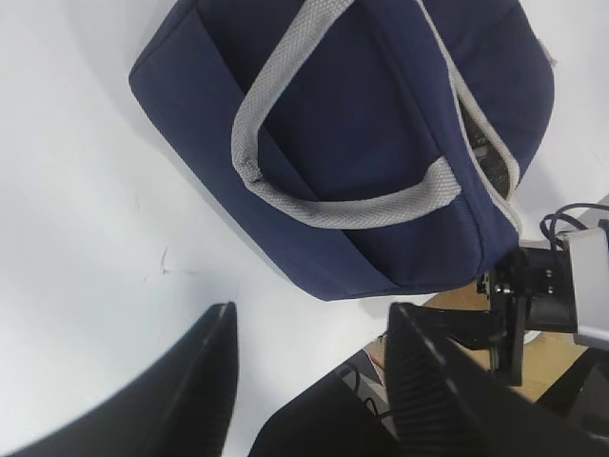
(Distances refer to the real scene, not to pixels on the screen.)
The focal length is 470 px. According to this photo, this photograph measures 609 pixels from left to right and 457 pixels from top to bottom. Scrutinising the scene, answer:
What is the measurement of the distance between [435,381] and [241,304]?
321 millimetres

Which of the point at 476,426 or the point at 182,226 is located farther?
the point at 182,226

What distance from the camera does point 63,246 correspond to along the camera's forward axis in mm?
345

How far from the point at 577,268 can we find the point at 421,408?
0.870 ft

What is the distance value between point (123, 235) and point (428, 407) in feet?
1.048

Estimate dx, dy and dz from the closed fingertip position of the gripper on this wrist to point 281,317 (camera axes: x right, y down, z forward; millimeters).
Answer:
(-23, 59, 284)

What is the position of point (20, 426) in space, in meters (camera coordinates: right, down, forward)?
(-0.195, 0.146, 0.323)

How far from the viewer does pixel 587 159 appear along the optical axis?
1.890 feet

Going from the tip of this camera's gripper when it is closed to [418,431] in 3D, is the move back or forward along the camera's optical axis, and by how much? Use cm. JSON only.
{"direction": "back", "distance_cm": 2.7}

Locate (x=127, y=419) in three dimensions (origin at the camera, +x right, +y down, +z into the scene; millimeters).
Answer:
(-26, 30, 69)

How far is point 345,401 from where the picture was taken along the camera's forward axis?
0.831m

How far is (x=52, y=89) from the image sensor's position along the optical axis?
356 millimetres

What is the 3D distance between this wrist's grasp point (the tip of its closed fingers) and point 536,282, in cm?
24.3

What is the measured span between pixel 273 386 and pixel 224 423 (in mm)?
310

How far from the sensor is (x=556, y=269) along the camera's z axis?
0.312 meters

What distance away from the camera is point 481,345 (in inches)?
12.63

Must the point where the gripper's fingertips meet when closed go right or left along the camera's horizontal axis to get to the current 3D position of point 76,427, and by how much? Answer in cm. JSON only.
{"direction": "left", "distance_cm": 3.5}

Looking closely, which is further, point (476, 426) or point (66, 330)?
point (66, 330)

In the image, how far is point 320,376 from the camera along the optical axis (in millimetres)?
414

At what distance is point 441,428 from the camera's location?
8.0 centimetres

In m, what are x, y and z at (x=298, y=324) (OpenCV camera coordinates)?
(-0.006, 0.098, 0.410)

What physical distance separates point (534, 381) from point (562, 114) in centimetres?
112.2

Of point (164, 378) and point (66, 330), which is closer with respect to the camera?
point (164, 378)

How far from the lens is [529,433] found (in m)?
0.066

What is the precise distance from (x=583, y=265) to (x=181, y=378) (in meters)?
0.302
